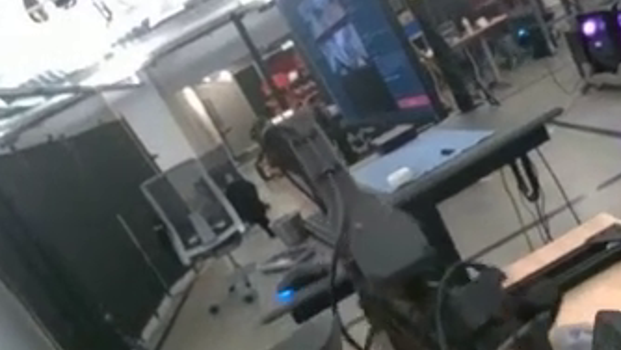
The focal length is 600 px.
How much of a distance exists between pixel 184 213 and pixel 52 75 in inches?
51.71

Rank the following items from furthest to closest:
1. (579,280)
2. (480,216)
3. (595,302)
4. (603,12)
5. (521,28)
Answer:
1. (521,28)
2. (603,12)
3. (480,216)
4. (579,280)
5. (595,302)

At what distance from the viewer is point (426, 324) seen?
0.49 m

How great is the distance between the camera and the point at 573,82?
17.522 ft

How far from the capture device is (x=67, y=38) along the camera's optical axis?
470.8cm

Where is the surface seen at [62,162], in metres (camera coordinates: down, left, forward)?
(-0.063, 1.619, 4.362)

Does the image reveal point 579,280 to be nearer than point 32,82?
Yes

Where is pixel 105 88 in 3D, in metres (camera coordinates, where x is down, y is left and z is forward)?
(-0.614, 1.466, 4.796)

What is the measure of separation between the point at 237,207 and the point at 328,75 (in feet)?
9.78

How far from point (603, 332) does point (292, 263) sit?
4.355 feet

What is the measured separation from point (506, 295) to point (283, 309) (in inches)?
32.59

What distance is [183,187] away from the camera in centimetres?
468.8

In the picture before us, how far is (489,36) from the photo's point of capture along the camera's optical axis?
5.44 m

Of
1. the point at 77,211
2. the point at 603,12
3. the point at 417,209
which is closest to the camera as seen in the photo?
the point at 417,209

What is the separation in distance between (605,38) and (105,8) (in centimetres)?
381.0

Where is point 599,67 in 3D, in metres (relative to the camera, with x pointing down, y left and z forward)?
(-0.916, -2.443, 4.883)

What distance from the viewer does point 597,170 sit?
3.46m

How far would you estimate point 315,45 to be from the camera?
5.264ft

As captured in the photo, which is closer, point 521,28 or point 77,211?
point 77,211

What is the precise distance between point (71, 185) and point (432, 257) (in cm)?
418.7

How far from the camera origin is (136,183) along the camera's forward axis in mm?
4835

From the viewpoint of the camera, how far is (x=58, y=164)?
170.22 inches

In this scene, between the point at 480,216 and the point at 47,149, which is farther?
the point at 47,149
